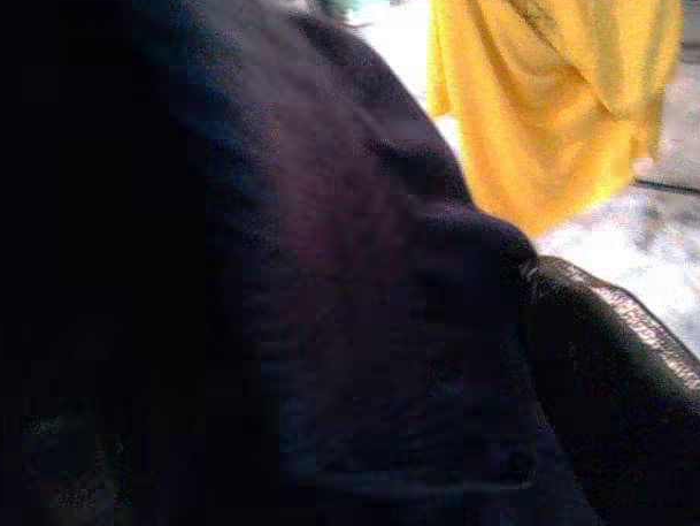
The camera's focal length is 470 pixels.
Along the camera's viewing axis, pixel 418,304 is 8.9 cm out.
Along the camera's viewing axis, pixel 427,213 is 9.6 cm out.
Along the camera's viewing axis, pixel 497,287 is 9.8 cm out.
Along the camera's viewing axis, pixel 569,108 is 63.3 cm out.
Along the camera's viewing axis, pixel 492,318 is 9.7 cm out.
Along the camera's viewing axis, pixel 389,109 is 10.9 cm out.
